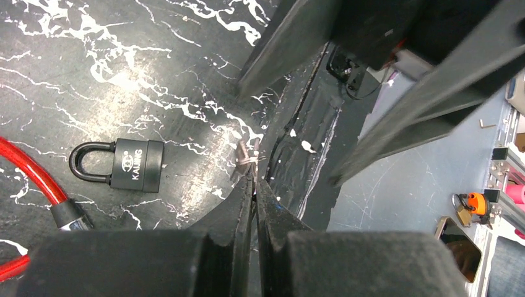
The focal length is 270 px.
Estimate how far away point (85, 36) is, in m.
0.287
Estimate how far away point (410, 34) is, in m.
0.133
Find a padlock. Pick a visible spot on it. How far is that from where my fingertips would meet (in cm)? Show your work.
Where the fingertips would meet: pixel (253, 183), depth ≈ 14.9 cm
Padlock: pixel (137, 159), depth ≈ 27.8 cm
Ahead = object depth - fingertip depth = 27.8 - 14.9 = 12.9 cm
Right of the fingertips ≈ -12.2 cm
Down from the fingertips ≈ -0.9 cm
Distance = sqrt(ahead^2 + right^2 + down^2) = sqrt(12.9^2 + (-12.2)^2 + (-0.9)^2) = 17.8 cm
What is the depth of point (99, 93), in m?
0.290
